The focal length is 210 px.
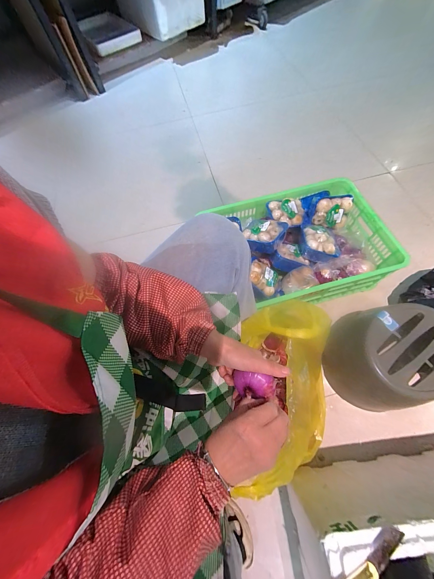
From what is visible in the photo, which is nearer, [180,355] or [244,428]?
[244,428]

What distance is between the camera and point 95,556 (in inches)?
8.34

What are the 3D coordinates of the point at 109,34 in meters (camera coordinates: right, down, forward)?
(-0.787, -1.860, 1.558)

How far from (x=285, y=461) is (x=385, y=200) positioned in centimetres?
118.6

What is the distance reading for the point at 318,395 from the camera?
56.9 cm

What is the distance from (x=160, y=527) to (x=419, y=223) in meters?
1.277

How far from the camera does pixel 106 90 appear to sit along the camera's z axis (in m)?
1.508

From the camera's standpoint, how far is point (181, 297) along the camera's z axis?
34.5 centimetres

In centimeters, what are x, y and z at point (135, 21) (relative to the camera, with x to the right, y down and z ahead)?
(-60.8, -200.2, 159.5)

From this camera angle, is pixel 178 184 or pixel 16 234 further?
pixel 178 184

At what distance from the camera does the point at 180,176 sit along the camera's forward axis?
1.126 metres

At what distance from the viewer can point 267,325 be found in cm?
40.4

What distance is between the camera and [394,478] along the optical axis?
0.452 meters

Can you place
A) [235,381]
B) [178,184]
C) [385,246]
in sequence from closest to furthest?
[235,381], [385,246], [178,184]

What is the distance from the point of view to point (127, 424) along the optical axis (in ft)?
0.616

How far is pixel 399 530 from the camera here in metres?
0.304

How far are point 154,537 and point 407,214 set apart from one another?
4.342 feet

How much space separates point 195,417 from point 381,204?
1228 millimetres

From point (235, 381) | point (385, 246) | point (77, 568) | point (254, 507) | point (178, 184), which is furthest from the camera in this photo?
point (178, 184)

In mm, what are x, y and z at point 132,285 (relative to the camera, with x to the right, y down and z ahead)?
(-133, -6, 334)

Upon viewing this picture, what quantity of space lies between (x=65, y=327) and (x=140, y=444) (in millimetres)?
258

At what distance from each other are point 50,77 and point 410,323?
8.098 ft

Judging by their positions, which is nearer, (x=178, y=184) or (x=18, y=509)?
(x=18, y=509)
